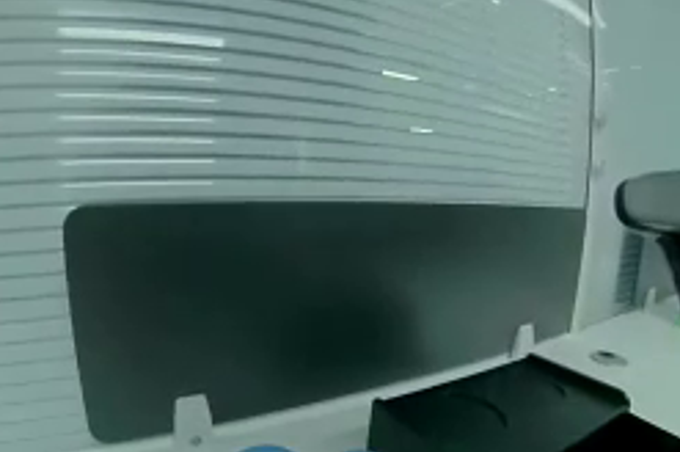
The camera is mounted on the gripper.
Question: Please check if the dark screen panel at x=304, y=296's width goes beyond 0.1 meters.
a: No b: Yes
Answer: b

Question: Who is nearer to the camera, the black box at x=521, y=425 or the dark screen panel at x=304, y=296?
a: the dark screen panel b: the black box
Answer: b

